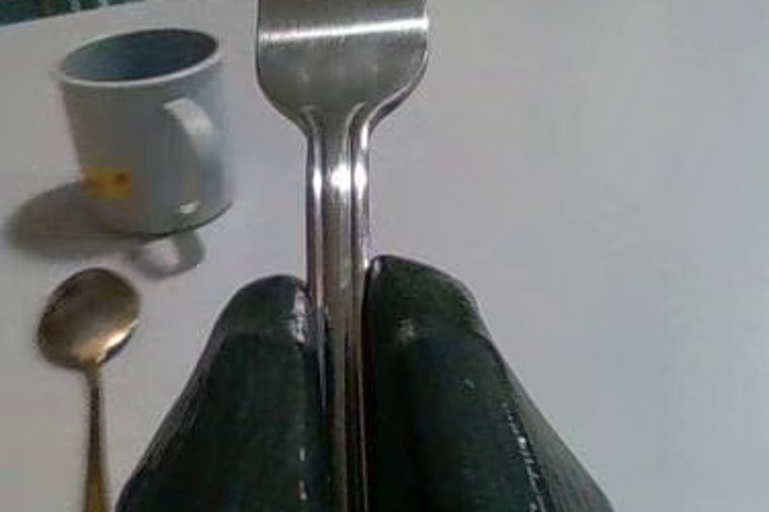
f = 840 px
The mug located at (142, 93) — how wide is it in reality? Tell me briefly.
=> Somewhere near 6.7 centimetres.
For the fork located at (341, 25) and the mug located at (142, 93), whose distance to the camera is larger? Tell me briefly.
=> Probably the mug.
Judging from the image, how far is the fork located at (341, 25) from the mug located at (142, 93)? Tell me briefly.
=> Looks like 23.5 centimetres.
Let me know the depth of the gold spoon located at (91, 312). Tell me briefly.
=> It's roughly 33.2 centimetres from the lens.
